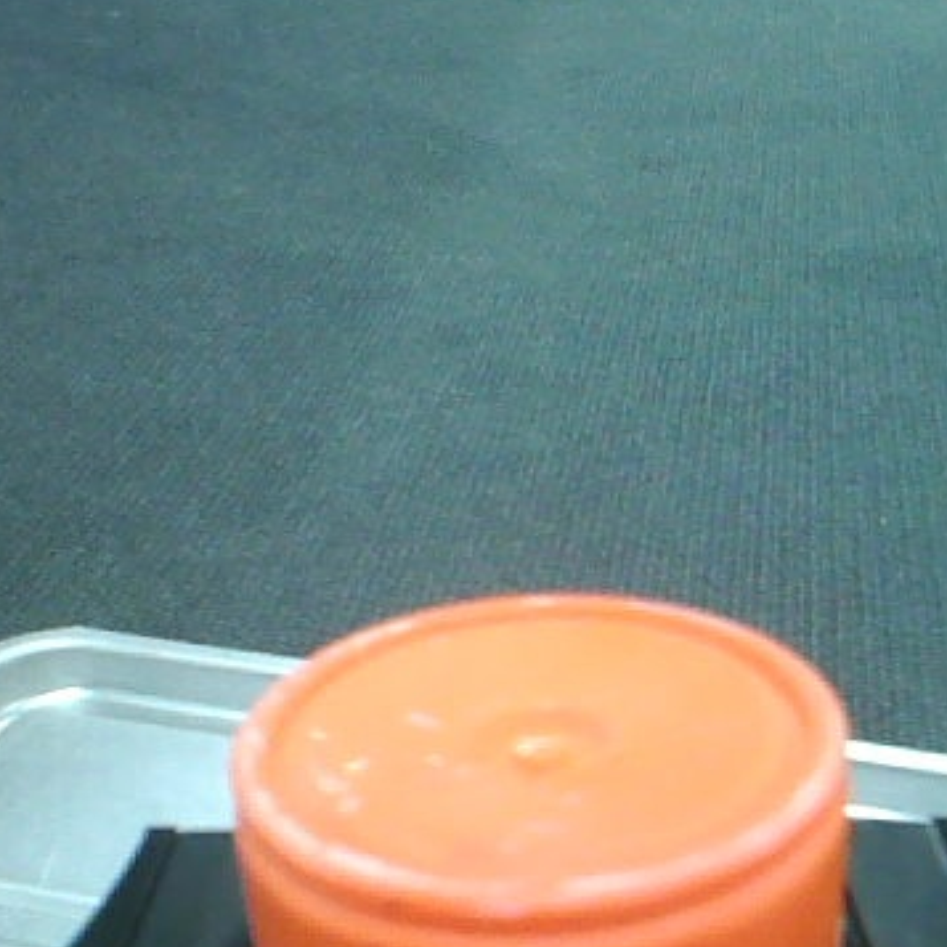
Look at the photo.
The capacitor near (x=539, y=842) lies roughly 1.8 inches from the fingertips.
